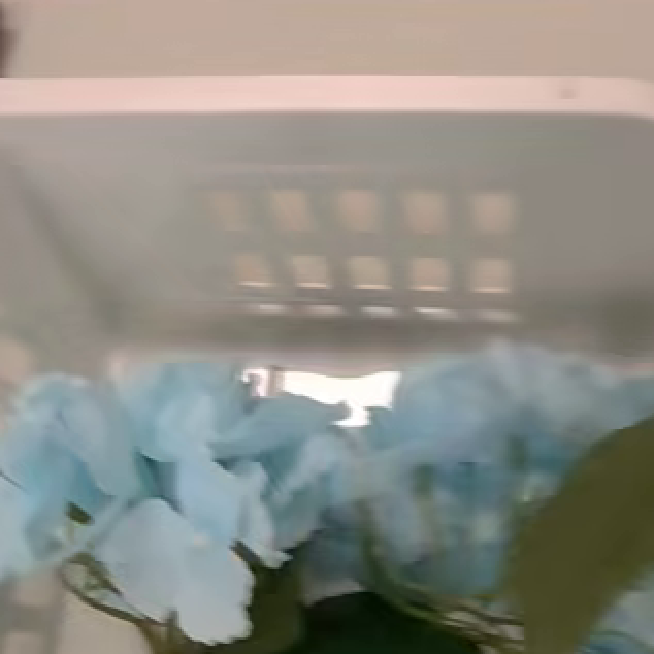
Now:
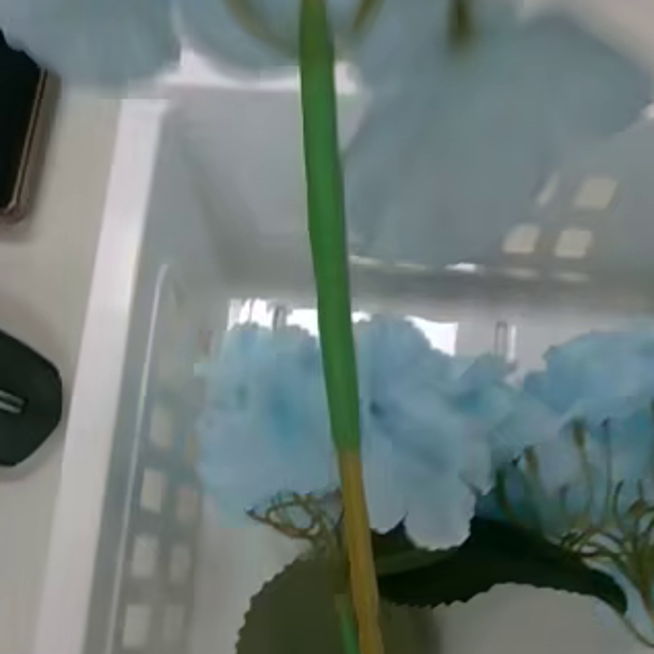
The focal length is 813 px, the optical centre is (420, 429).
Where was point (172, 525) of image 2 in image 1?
[5, 609]
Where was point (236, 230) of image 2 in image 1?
[110, 277]
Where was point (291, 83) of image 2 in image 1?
[106, 102]
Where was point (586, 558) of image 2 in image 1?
[482, 651]
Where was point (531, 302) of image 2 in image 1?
[450, 346]
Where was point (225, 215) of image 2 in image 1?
[93, 261]
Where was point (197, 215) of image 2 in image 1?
[53, 261]
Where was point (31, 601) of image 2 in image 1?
out of view
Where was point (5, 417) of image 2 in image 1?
out of view
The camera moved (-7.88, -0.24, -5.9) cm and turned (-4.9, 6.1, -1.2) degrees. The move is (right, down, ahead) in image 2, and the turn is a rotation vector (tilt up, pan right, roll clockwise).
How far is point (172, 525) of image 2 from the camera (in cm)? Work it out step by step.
Match in image 1: (5, 609)
Lens distortion: small
Corrected for the turn = (5, 609) rotated by (4.9, -6.1, 1.2) degrees = (-107, 536)
Parallax in x = -107 − 172 = -279 px
Pixels from centre = -107 − 420 = -527 px
Depth = (focal length × move right − pixels from centre × move ahead) ÷ parallax = (813 × (-7.88) − (-527) × (-5.9)) ÷ (-279) = (-6406.44 − 3109.3) ÷ (-279) = -9515.74 ÷ (-279) = 34.1 cm
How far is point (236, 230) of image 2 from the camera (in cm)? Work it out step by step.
Match in image 1: (110, 277)
Lens distortion: small
Corrected for the turn = (110, 277) rotated by (4.9, -6.1, 1.2) degrees = (3, 186)
Parallax in x = 3 − 236 = -233 px
Pixels from centre = 3 − 420 = -417 px
Depth = (focal length × move right − pixels from centre × move ahead) ÷ parallax = (813 × (-7.88) − (-417) × (-5.9)) ÷ (-233) = (-6406.44 − 2460.3) ÷ (-233) = -8866.74 ÷ (-233) = 38.1 cm
